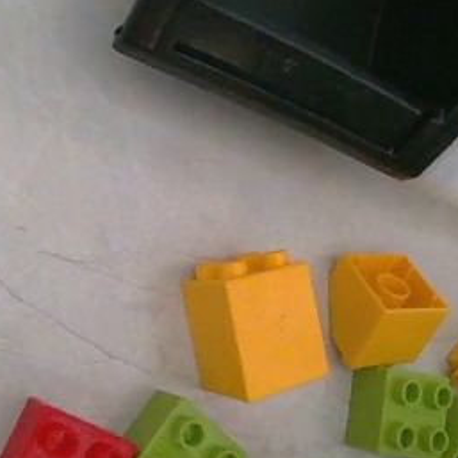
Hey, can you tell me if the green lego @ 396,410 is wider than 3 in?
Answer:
nope
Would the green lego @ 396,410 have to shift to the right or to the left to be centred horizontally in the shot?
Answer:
left
